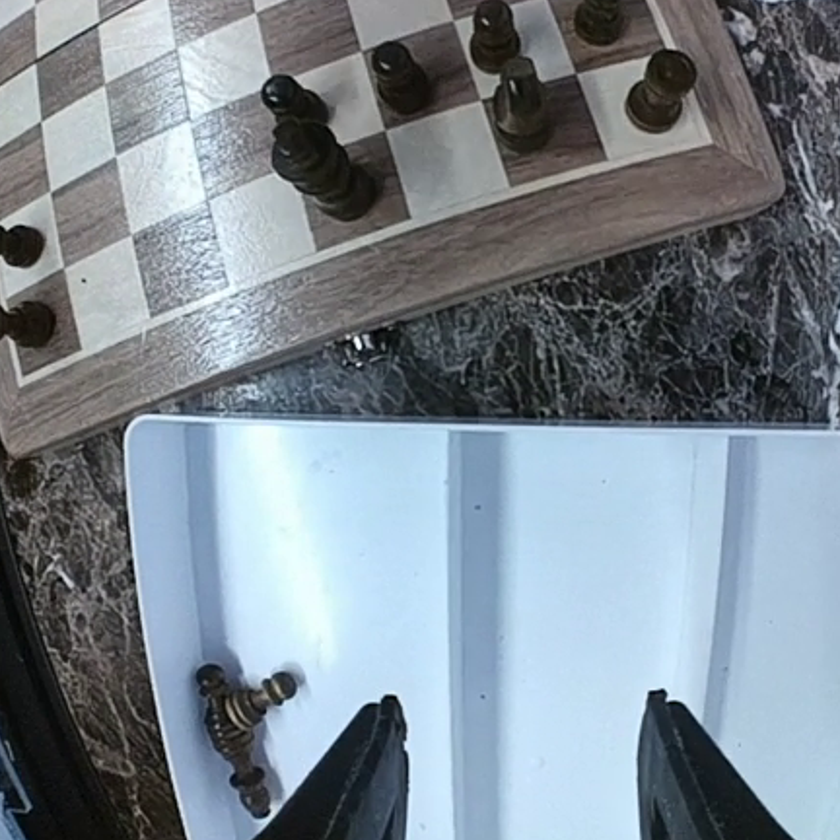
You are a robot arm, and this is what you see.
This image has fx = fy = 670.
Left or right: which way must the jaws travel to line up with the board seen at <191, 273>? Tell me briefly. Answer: My answer: left.
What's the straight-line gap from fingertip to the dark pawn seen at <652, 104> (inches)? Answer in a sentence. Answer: The fingertips are 6.4 in from the dark pawn seen at <652, 104>.
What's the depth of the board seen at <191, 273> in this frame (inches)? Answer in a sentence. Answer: The camera is 7.6 in from the board seen at <191, 273>.
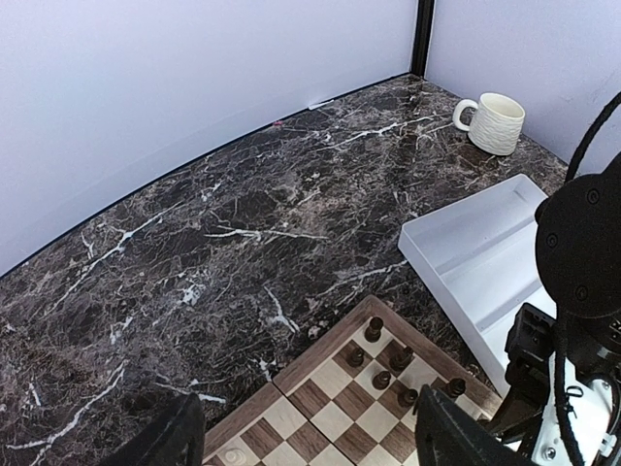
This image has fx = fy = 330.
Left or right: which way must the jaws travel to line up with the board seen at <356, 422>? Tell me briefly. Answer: My answer: right.
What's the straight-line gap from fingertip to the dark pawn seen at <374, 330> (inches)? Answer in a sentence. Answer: The fingertips are 9.4 in from the dark pawn seen at <374, 330>.
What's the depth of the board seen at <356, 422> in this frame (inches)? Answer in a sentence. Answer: The camera is 10.6 in from the board seen at <356, 422>.
